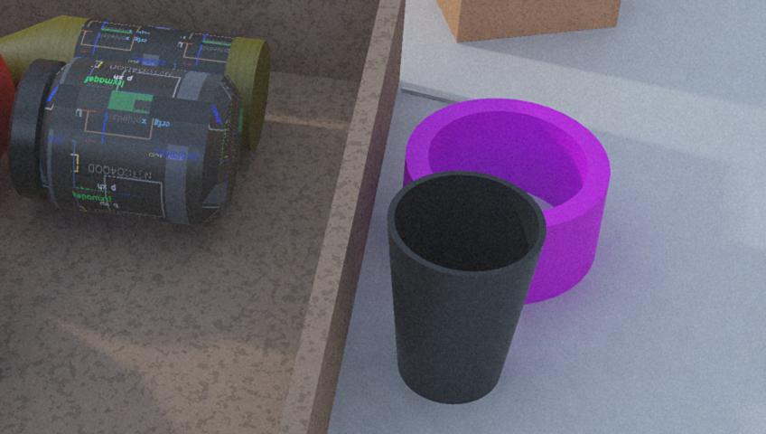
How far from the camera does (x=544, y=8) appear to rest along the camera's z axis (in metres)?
0.92

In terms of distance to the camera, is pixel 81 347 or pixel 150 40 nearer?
pixel 81 347

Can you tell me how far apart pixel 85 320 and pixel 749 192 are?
344 millimetres

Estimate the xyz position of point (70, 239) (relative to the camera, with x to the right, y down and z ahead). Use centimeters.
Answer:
(-14.9, 1.1, 77.4)

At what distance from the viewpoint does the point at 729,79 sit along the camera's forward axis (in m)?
0.91

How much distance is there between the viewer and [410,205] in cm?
69.2

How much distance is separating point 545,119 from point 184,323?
0.20 m

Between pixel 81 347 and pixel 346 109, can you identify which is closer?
pixel 81 347

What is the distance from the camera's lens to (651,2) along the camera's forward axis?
963 millimetres

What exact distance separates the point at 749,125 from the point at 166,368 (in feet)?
1.17

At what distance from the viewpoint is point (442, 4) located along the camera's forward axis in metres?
0.94

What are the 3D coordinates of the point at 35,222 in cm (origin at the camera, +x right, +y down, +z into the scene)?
(-16.7, 0.3, 78.1)

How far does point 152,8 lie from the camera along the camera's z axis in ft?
2.85

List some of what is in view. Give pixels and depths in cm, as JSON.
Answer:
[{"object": "jar", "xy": [126, 139], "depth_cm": 73.2}]

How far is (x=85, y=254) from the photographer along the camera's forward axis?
767mm

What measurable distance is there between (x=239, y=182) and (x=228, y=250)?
51mm

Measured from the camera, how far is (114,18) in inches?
34.45

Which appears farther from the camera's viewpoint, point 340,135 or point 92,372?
point 340,135
